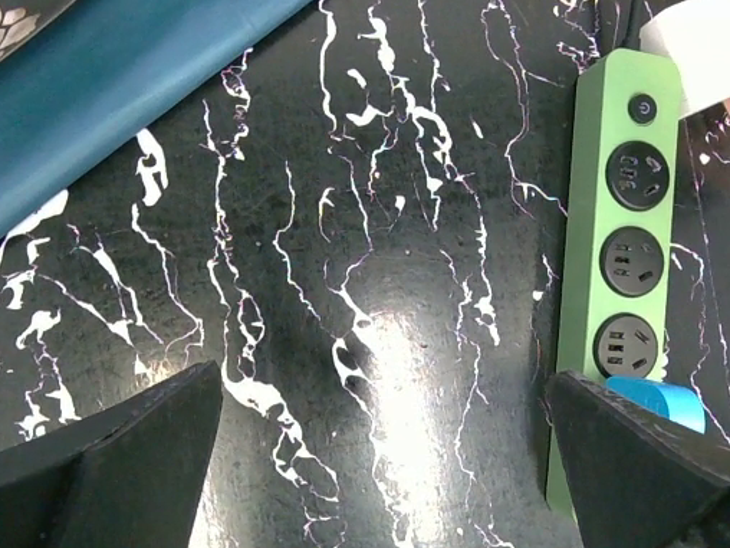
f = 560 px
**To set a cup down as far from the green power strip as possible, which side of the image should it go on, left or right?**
left

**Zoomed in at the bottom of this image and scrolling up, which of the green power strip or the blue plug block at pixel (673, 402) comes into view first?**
the blue plug block

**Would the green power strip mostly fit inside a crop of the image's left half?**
no

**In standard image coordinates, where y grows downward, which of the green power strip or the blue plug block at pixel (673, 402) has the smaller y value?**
the green power strip

